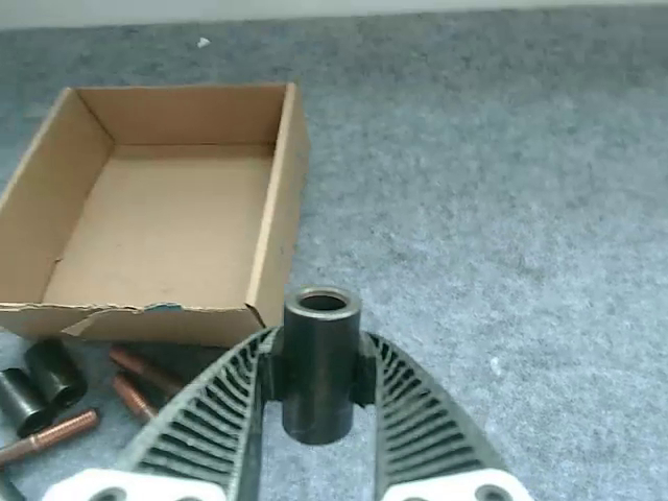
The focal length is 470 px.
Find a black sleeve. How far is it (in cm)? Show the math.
Location: (320, 397)
Edge pixels: (316, 444), (324, 287)
Size in pixels = √((324 - 316)² + (444 - 287)²) = 157 px
Real size ≈ 3.9 cm
Depth = focal length · real size / size in pixels = 470 · 3.9 / 157 = 11.7 cm
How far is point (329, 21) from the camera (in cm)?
40.6
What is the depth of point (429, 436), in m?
0.09
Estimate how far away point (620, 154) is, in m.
0.30
